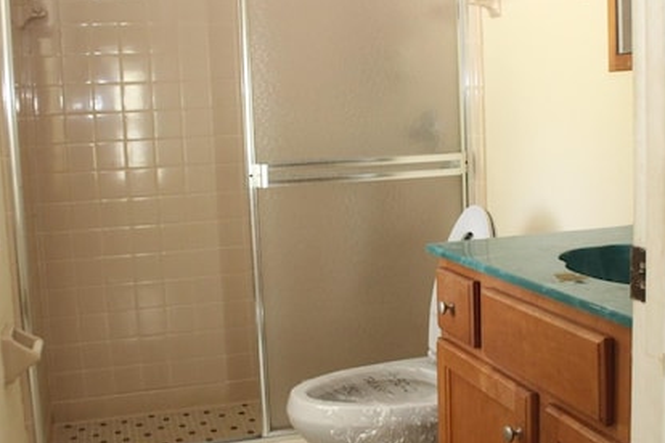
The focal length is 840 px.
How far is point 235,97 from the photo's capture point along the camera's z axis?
339 centimetres

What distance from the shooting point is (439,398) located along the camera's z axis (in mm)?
1975

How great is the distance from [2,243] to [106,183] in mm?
924

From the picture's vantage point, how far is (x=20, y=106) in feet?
10.5

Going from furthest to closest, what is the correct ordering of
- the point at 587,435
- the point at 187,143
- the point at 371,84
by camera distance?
the point at 187,143 → the point at 371,84 → the point at 587,435

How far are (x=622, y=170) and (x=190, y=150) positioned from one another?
6.11 feet

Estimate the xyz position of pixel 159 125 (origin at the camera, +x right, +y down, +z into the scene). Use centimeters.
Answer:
(-67, -37, 333)

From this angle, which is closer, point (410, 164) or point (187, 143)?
point (410, 164)

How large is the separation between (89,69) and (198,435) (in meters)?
1.44

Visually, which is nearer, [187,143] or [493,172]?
[493,172]

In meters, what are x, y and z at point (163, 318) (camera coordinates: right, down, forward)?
(-0.68, 0.39, 3.44)

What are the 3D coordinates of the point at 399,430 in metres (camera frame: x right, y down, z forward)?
(0.17, 0.54, 2.16)

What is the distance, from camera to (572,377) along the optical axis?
4.51ft

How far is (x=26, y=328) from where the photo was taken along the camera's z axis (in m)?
2.62

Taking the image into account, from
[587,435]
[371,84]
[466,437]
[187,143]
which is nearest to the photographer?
[587,435]

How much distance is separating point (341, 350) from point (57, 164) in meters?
1.33

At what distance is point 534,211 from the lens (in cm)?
249

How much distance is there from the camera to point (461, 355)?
5.99ft

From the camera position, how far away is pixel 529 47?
2.42 meters

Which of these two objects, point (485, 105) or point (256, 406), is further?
point (256, 406)

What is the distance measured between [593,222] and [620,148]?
24 cm

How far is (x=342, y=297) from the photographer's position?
2.83 meters

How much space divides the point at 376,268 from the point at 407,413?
77cm
